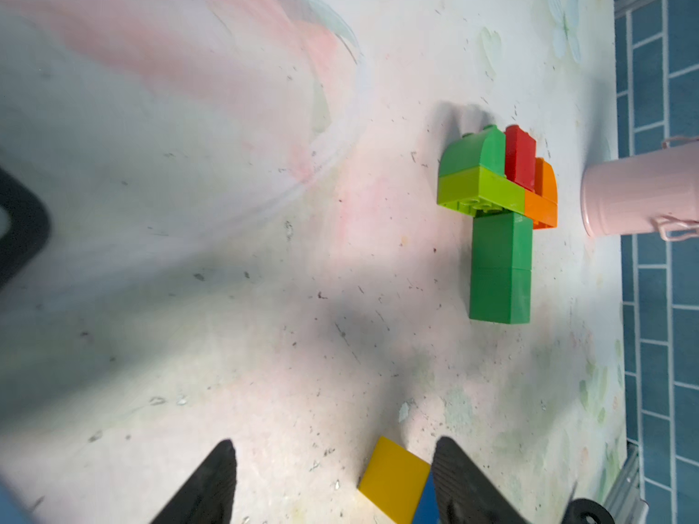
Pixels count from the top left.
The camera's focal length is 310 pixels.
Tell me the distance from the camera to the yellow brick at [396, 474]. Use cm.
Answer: 17.0 centimetres
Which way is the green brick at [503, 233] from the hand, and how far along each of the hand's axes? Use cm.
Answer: 12.6 centimetres to the right; 0.5 centimetres up; 15.5 centimetres forward
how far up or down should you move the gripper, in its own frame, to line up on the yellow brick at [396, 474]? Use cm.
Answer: 8.4 centimetres down
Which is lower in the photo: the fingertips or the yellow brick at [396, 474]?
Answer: the yellow brick at [396, 474]
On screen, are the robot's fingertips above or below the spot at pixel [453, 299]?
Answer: below
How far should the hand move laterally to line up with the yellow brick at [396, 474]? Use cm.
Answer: 3.4 centimetres to the right
